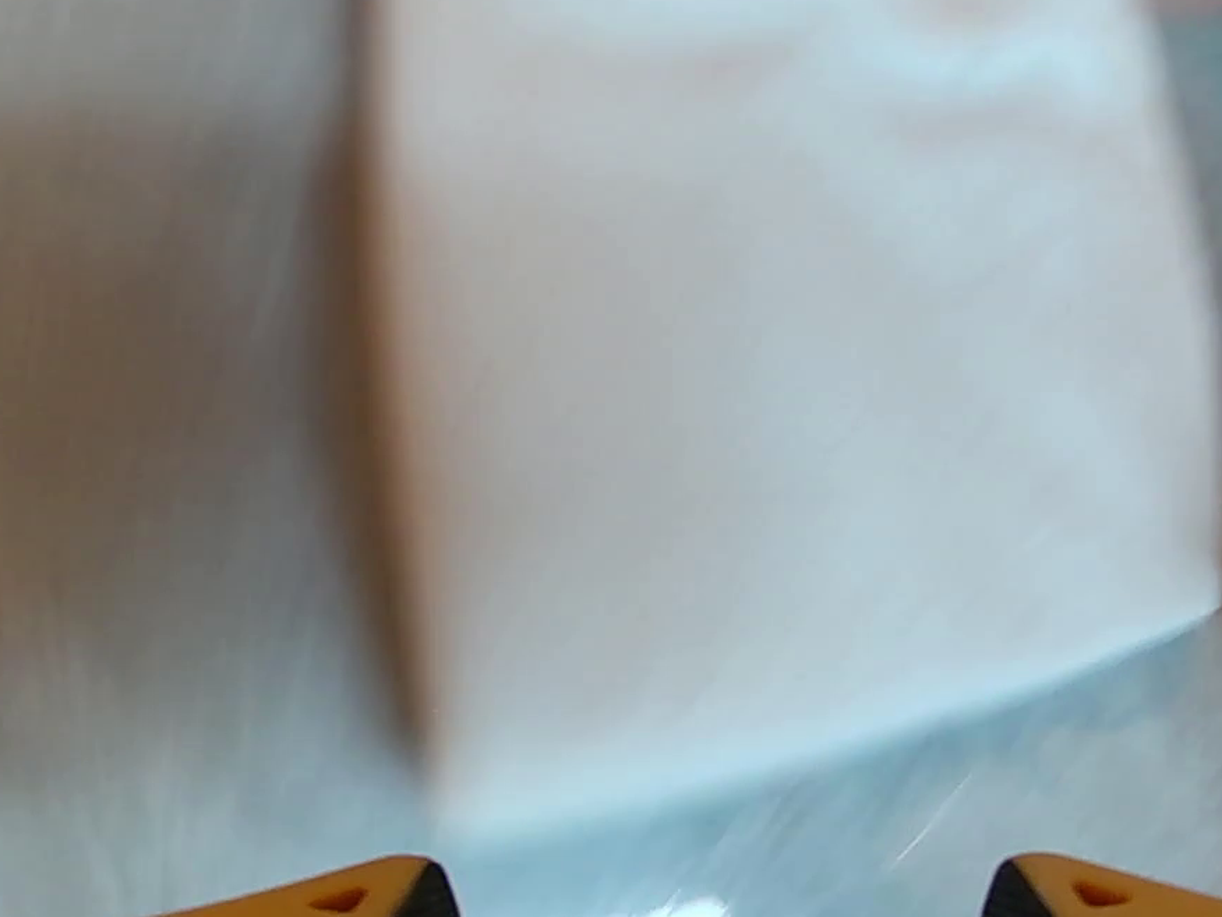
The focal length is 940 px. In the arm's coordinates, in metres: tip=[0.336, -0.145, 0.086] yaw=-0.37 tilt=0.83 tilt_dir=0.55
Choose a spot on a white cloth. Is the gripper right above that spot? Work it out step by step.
White cloth: at (797, 314)
Spot straight below the gripper: (405, 732)
Offset right in the picture ≈ 0.089 m
Offset up in the picture ≈ 0.087 m
Picture right, in the arm's axes = (cos(yaw), sin(yaw)) = (cos(-0.37), sin(-0.37)) = (0.932, -0.362)
Picture up, in the arm's axes = (-sin(yaw), cos(yaw)) = (0.362, 0.932)
Move = offset right · picture right + offset up · picture up = 0.089 · (0.932, -0.362) + 0.087 · (0.362, 0.932) = (0.114, 0.049) m
Goal = tip + move = (0.336, -0.145) + (0.114, 0.049) = (0.450, -0.096) m
Distance to move = √(0.114² + 0.049²) = 0.124 m
Lined up (within 0.02 m)? 0.124 ≥ 0.02, so no
